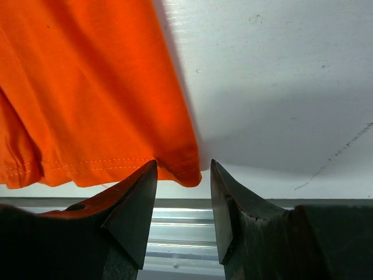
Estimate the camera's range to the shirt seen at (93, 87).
0.139 m

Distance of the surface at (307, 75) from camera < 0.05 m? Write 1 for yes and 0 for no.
0

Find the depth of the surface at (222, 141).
0.149 m

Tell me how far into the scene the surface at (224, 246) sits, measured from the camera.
0.089 m

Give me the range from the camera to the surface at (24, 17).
0.128 m

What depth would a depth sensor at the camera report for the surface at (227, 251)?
0.080 m

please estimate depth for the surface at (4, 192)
0.227 m

